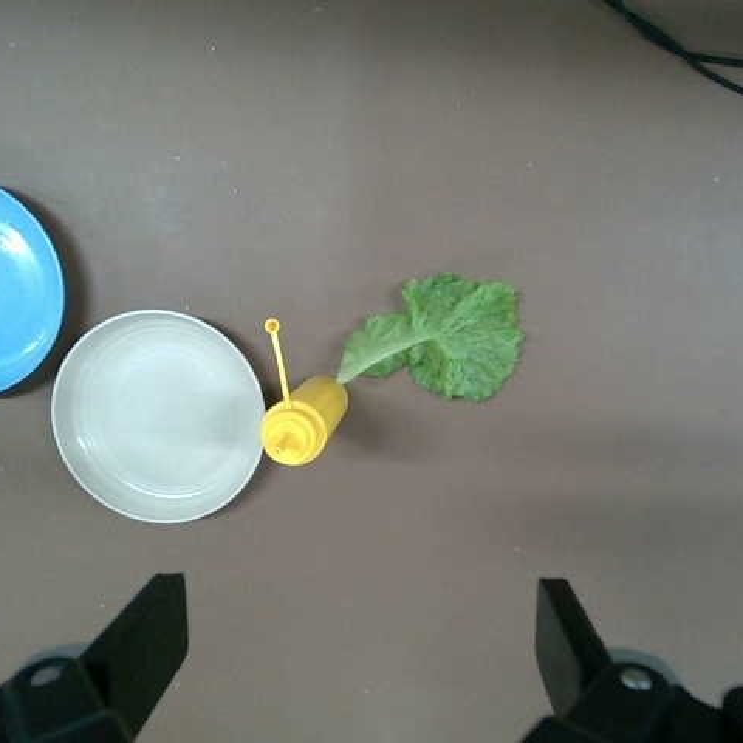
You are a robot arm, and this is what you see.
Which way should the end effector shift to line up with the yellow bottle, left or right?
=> left
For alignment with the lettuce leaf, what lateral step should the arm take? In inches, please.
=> 2.4 in right
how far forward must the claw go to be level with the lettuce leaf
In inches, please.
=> 15.0 in
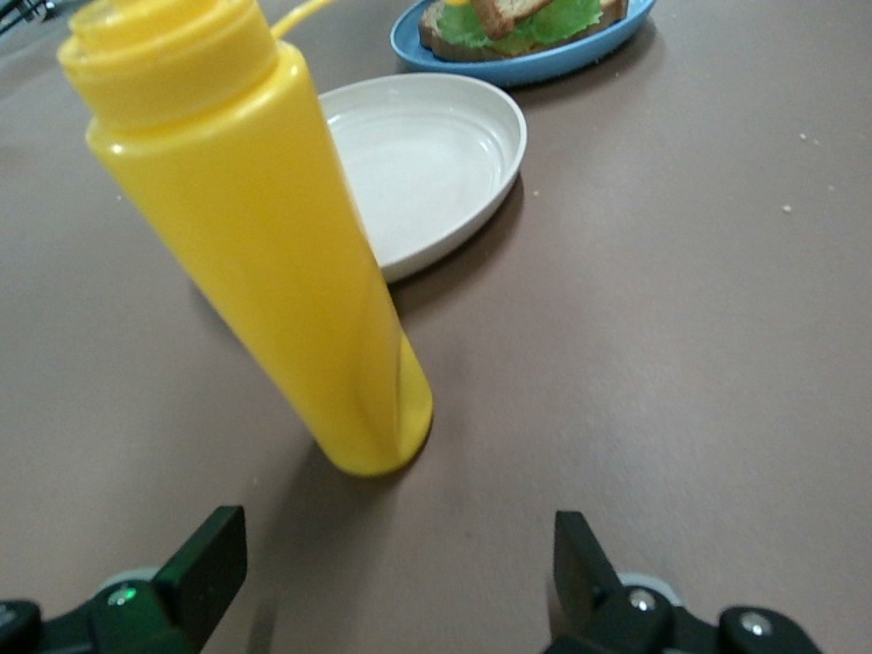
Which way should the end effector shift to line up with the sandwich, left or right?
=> right
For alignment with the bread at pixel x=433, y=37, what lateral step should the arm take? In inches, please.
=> 0.4 in right
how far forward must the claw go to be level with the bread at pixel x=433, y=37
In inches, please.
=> 10.3 in
